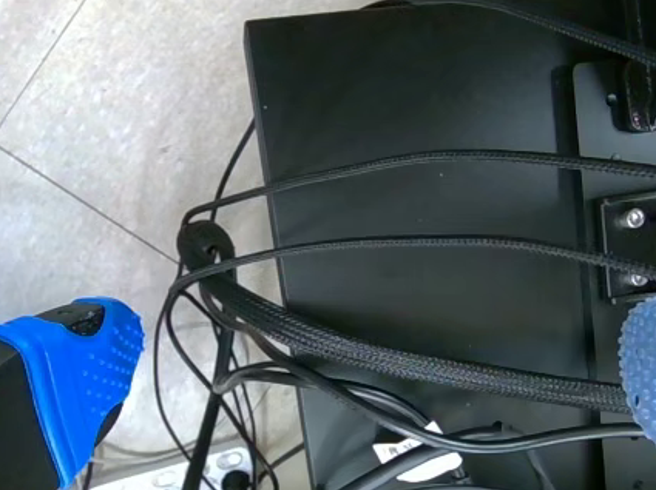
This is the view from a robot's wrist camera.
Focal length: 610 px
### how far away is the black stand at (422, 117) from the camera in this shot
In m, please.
0.303 metres.

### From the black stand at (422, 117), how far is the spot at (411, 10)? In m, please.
0.051 metres.

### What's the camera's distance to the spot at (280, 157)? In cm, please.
29.4 centimetres.

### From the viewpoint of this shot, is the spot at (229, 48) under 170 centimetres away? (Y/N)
Y.

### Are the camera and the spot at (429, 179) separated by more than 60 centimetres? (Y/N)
N.

